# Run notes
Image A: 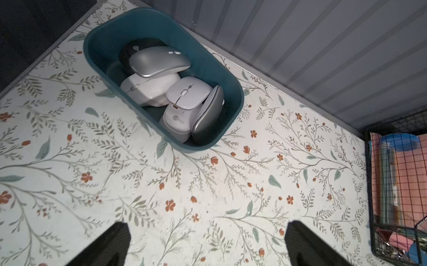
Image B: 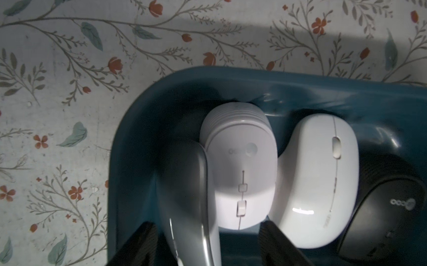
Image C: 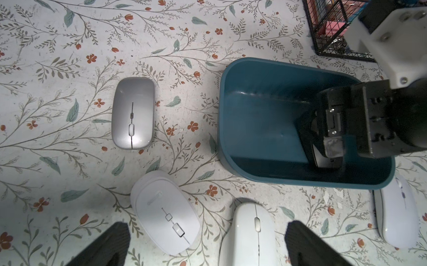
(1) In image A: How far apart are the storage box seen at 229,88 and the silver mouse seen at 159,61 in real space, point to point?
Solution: That's roughly 13.2 cm.
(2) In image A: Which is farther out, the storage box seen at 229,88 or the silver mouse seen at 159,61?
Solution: The farther one is the storage box.
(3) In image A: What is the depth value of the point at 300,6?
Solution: That's 31.6 cm.
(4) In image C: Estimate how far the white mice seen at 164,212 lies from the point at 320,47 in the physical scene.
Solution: approx 42.6 cm
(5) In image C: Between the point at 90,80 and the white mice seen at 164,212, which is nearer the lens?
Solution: It's the white mice seen at 164,212.
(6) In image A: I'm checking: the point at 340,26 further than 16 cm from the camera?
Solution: Yes.
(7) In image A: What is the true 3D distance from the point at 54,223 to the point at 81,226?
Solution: Looks like 3.2 cm.
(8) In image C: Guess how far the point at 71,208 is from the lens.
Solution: It's 19.7 cm away.
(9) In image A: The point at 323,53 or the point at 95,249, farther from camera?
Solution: The point at 323,53.
